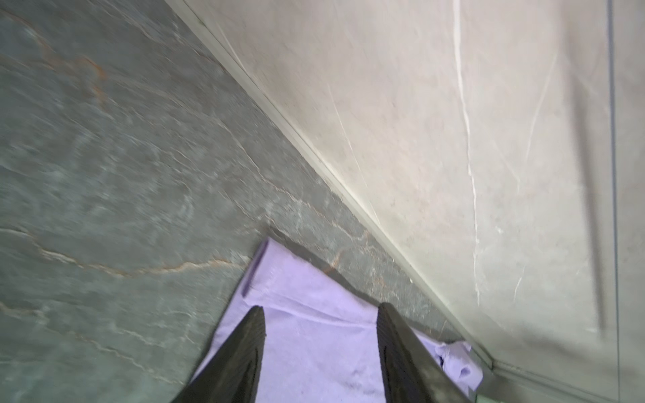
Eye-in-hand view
the purple cloth @ column 314, row 348 vertical misalignment, end effector frame - 16 centimeters down
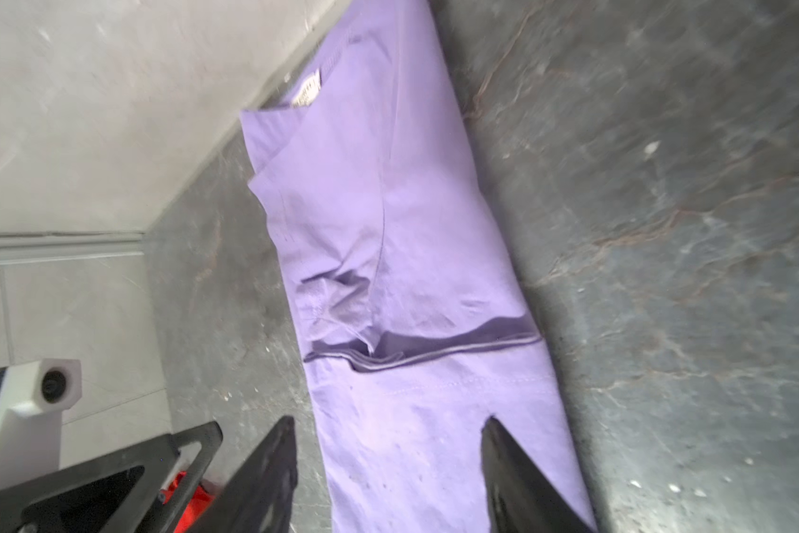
the white neck label vertical misalignment, end effector frame - 8 centimeters up
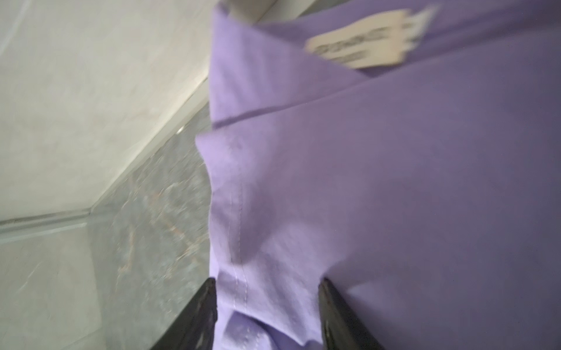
the pale label @ column 364, row 45 vertical misalignment, end effector frame - 10 centimeters up
